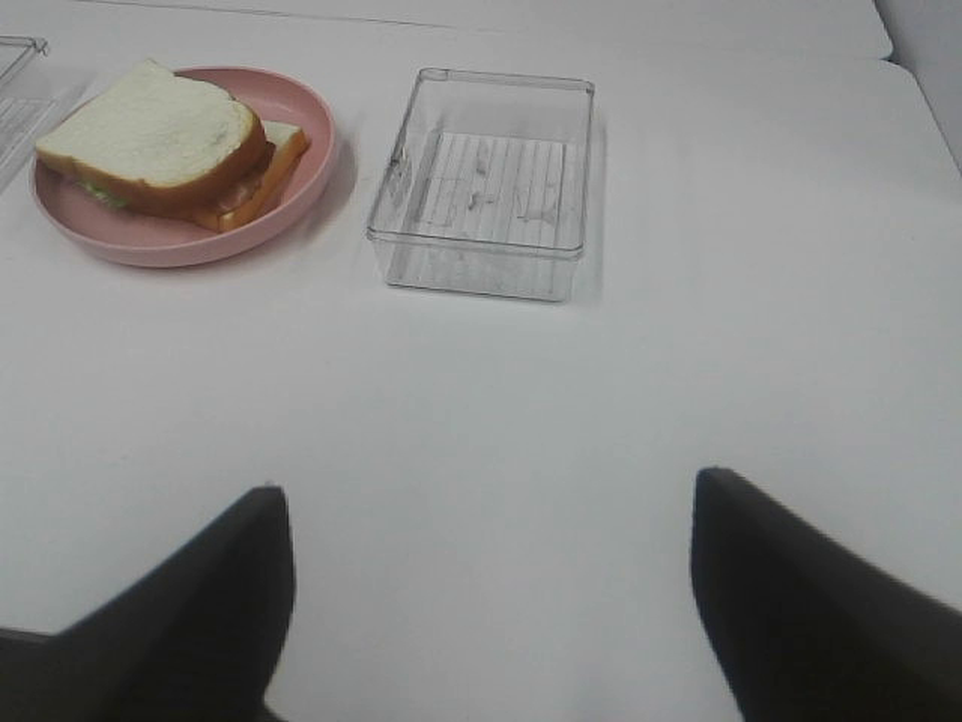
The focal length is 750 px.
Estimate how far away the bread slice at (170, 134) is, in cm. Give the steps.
Real span: about 10.5 cm
Opposite edges: (99, 189), (226, 92)
Apparent span = sqrt((226 - 99)^2 + (189 - 92)^2) = 160 px
Depth = focal length * real span / apparent span = 750 * 10.5 / 160 = 49.2 cm
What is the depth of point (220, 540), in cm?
9.6
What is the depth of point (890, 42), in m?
0.671
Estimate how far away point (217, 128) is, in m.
0.498
